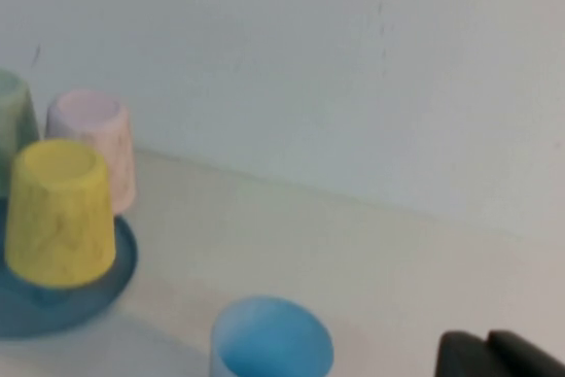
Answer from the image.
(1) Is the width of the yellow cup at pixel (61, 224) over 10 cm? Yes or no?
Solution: No
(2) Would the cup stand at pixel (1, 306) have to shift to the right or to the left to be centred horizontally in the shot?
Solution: Right
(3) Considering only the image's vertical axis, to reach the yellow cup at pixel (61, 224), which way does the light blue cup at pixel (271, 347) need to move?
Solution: Up
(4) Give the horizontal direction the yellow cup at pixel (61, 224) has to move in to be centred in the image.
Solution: Right
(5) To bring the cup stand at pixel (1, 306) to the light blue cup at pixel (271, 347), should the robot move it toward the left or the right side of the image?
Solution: Right
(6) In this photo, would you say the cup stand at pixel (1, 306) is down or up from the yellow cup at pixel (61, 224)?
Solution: Down
